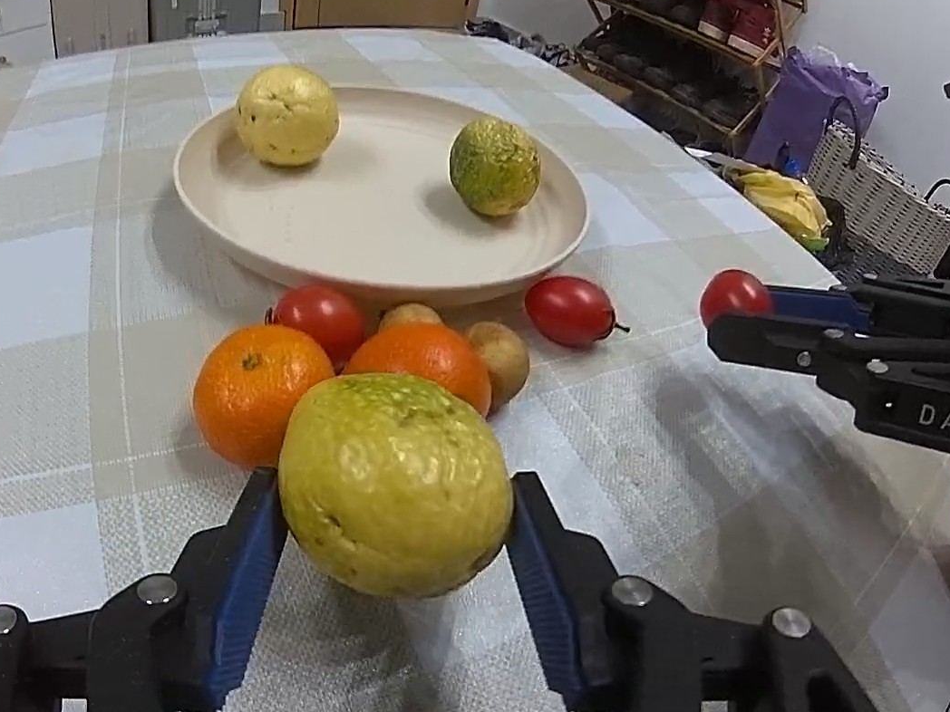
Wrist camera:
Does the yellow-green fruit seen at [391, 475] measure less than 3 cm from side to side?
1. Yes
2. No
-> 2
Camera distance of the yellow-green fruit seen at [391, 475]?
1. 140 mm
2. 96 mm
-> 2
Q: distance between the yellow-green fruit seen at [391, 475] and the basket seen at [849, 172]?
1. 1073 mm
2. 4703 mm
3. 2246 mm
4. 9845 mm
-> 1
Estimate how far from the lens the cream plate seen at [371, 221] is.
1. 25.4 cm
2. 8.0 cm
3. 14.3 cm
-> 1
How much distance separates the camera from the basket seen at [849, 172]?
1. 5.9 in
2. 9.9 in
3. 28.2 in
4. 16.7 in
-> 3
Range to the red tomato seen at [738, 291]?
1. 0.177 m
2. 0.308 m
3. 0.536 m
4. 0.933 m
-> 1
